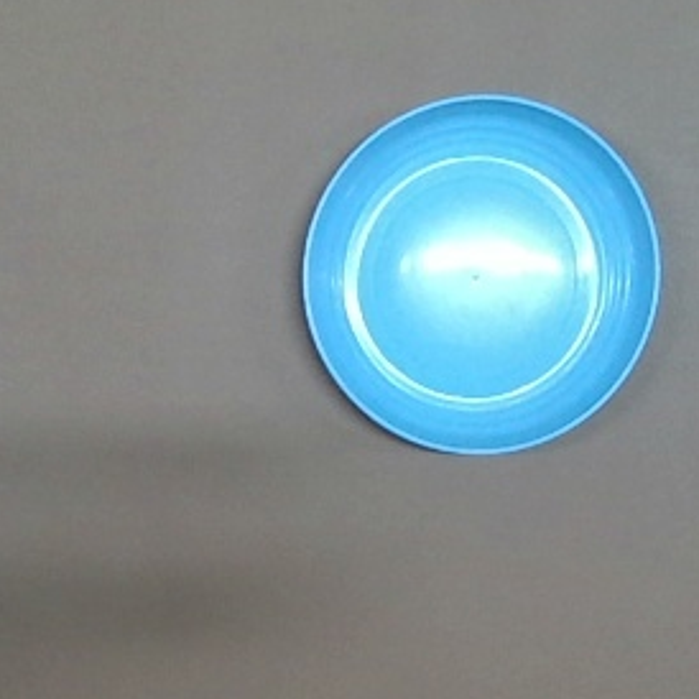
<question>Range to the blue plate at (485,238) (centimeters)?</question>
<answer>~56.1 centimeters</answer>
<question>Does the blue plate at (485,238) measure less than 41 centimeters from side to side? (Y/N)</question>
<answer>Y</answer>
